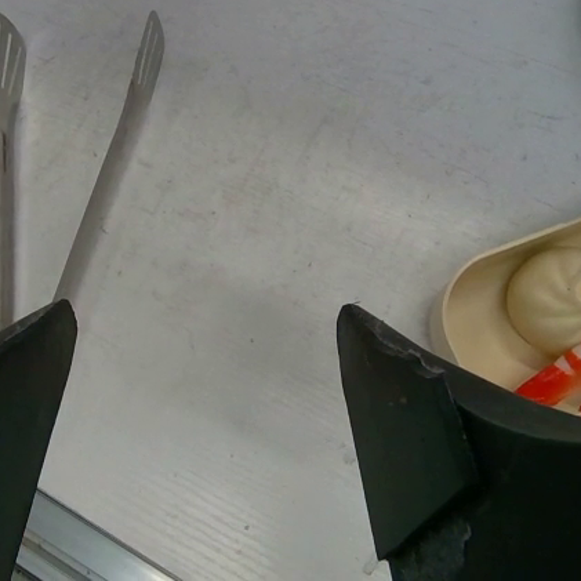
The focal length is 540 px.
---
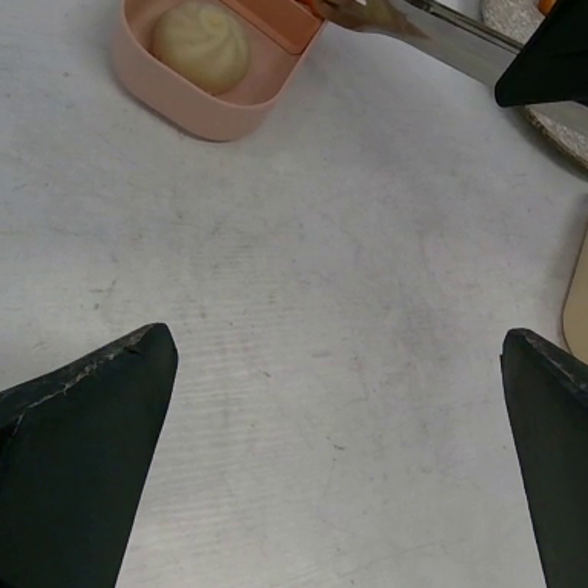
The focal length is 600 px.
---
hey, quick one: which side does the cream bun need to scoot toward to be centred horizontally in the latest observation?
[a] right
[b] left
[a]
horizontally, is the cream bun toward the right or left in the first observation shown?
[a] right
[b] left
[a]
